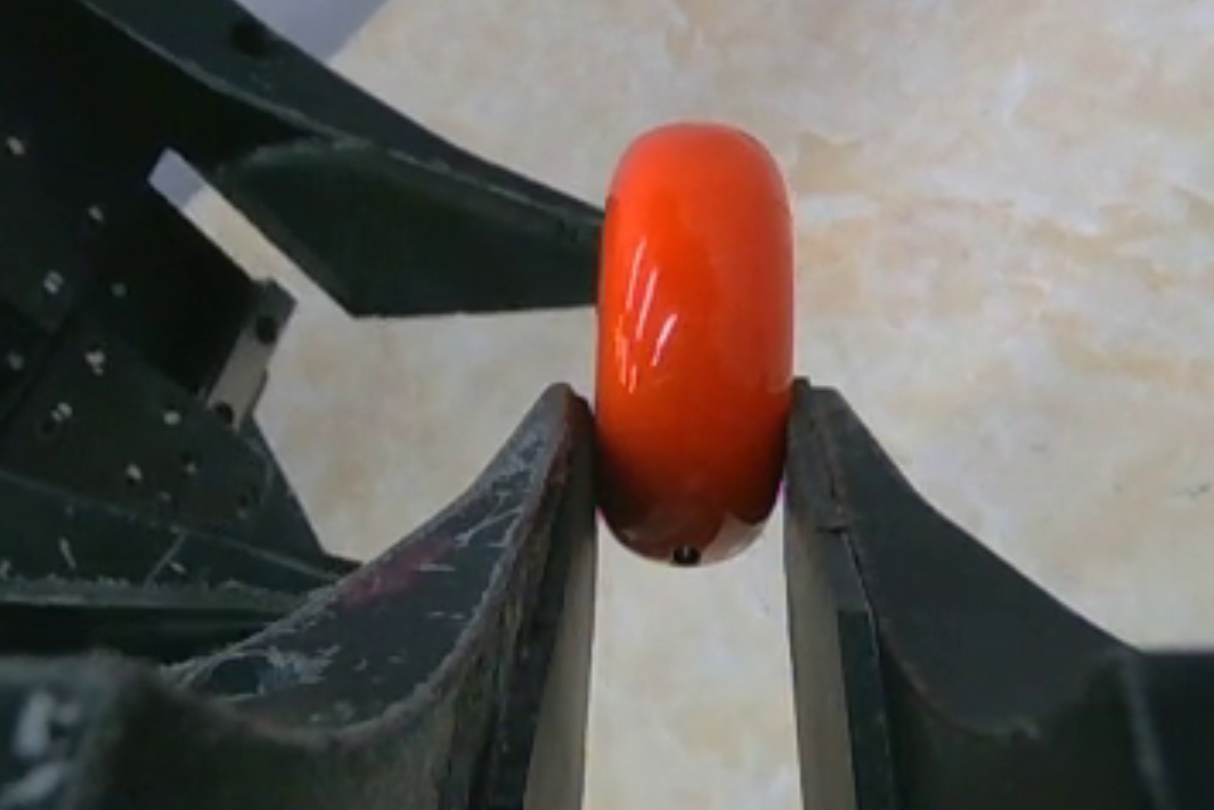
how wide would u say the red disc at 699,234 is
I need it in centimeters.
1.9 cm
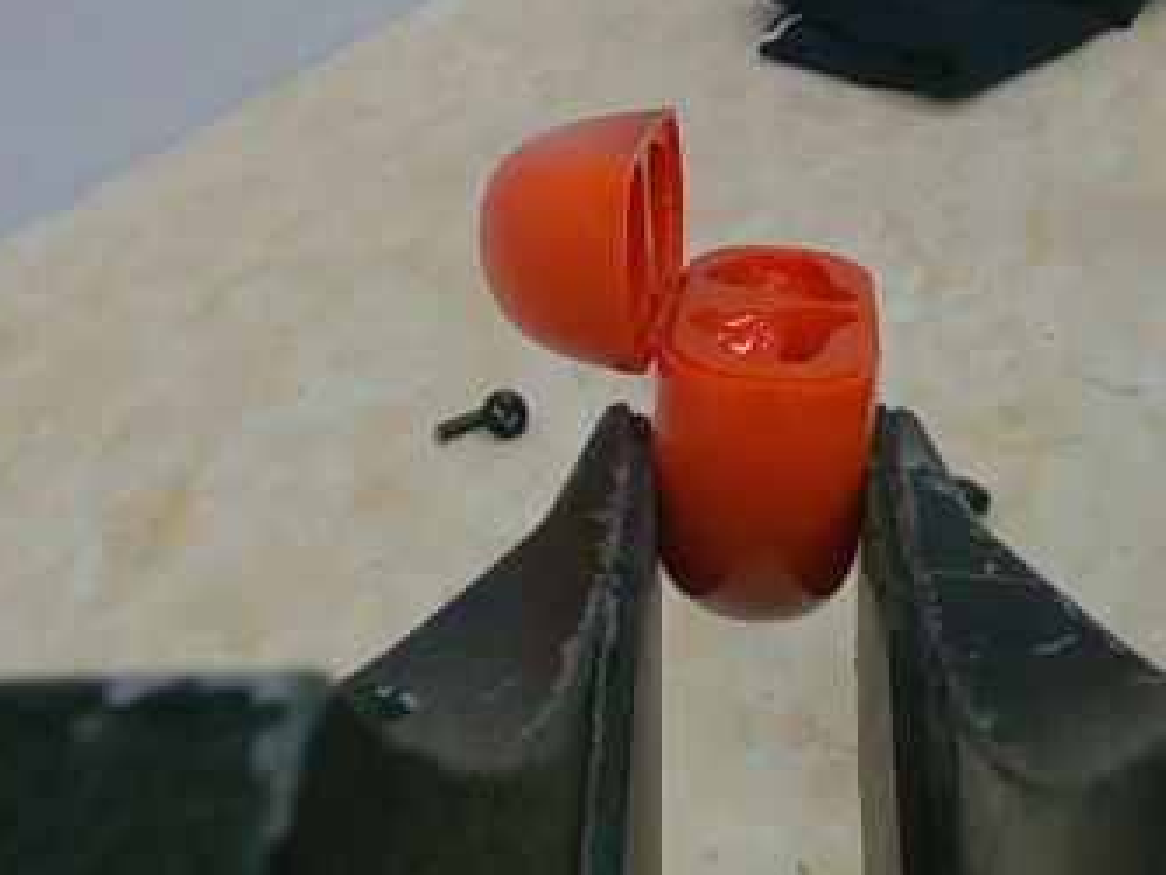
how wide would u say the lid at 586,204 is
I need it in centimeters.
2.0 cm
